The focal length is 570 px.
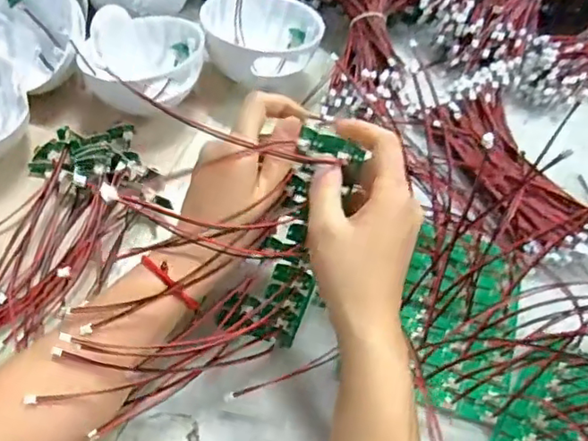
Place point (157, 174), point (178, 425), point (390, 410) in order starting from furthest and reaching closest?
point (157, 174) > point (178, 425) > point (390, 410)

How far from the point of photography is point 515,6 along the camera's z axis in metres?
0.640

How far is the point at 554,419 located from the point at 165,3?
51.0 centimetres

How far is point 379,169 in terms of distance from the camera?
1.244 ft

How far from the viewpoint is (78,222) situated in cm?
46.9

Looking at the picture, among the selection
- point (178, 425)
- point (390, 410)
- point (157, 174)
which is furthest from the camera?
point (157, 174)

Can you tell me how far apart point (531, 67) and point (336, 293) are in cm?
38.0

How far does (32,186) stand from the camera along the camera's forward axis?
0.485m

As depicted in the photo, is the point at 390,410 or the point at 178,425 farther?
the point at 178,425

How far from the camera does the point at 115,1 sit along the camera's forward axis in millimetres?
557

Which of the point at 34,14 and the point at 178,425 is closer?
the point at 178,425

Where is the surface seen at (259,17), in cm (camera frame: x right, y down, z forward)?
(-4.0, -20.2, 60.9)

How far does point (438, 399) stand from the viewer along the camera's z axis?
44.4 cm

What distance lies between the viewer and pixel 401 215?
374mm

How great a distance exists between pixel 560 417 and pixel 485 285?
11.4 cm

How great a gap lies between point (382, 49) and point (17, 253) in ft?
1.279

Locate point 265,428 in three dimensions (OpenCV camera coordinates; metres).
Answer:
(-0.022, 0.154, 0.404)

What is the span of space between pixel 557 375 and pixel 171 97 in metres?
0.405

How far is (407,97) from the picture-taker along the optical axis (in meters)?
0.602

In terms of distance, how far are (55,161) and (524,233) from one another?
405 mm

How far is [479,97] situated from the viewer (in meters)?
0.584

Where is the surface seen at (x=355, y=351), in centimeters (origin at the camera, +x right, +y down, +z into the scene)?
(3.7, 8.4, 35.8)

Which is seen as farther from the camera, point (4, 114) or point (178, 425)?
point (4, 114)
